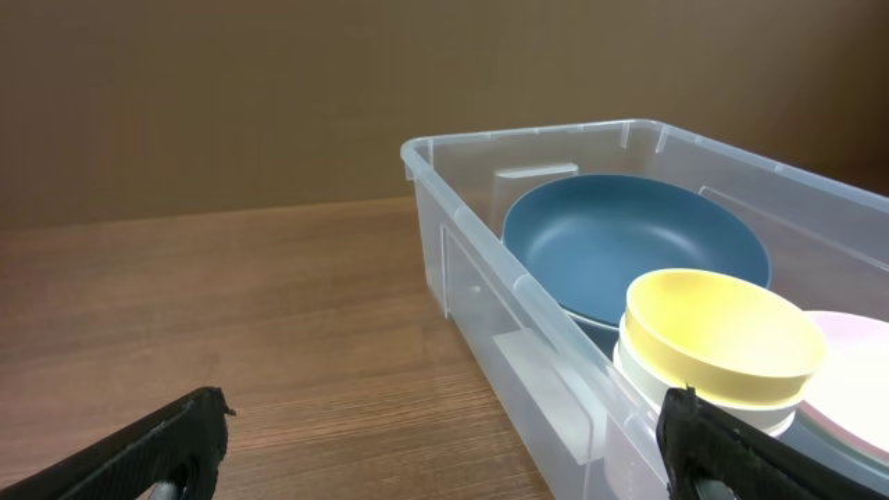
What lateral correction lines the TCP up with the yellow cup at x=724, y=338?
=> Centering the tool tip on the yellow cup at x=724, y=338 calls for a sideways translation of 135 mm right.
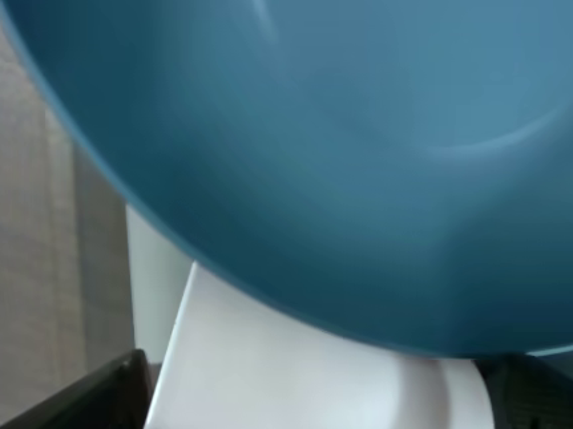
What lateral correction lines the TCP up with the blue bowl at x=451, y=156?
=> Centering the tool tip on the blue bowl at x=451, y=156 calls for a sideways translation of 36 mm right.
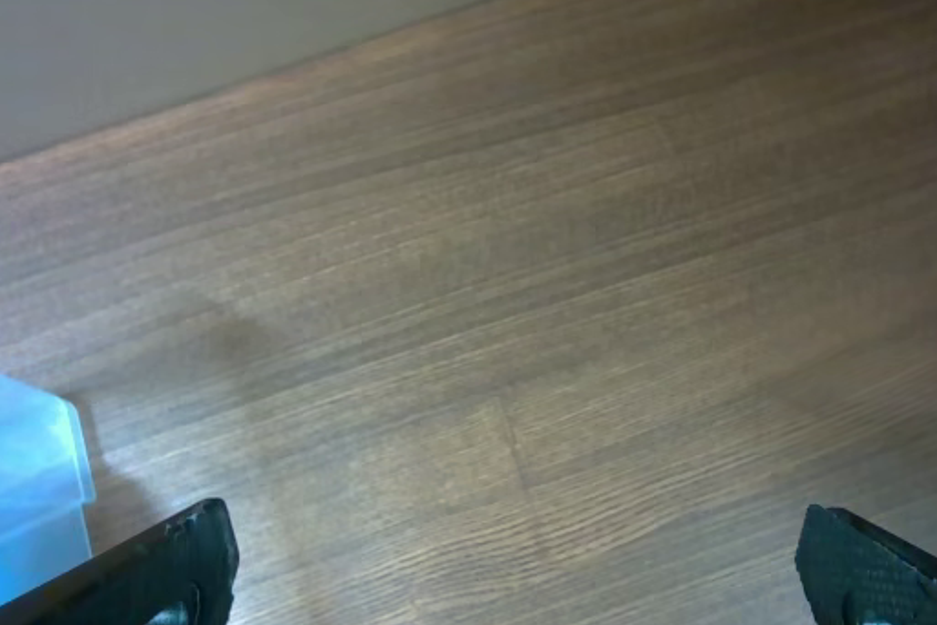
What lateral correction lines the TCP up with the container at x=22, y=487?
=> Centering the tool tip on the container at x=22, y=487 calls for a sideways translation of 241 mm left.
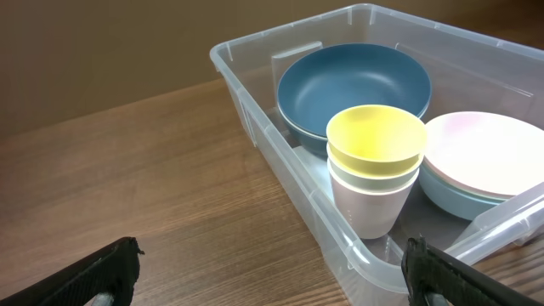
What lateral correction lines the TCP up with the white cup at x=369, y=208?
=> Centering the tool tip on the white cup at x=369, y=208 calls for a sideways translation of 81 mm right.
